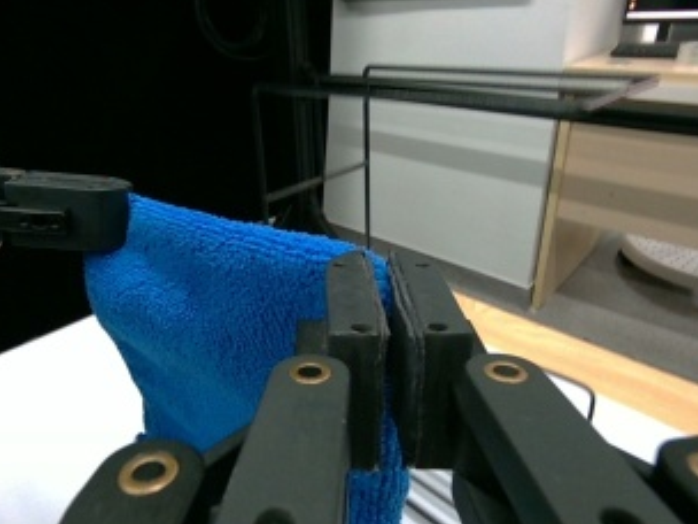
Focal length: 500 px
Input: What depth does the camera see pixel column 354, row 37 at?
A) 0.6 ft
B) 2.5 ft
C) 1.2 ft
D) 5.4 ft
Output: D)
Input: Estimate, in the real 3D scene, the distance from pixel column 354, row 37 to pixel column 650, row 247.
A) 4.1 ft
B) 2.6 ft
Output: A)
Input: Which is closer to the camera if you compare pixel column 490, row 132 and pixel column 575, row 118?
A) pixel column 575, row 118
B) pixel column 490, row 132
Output: A)
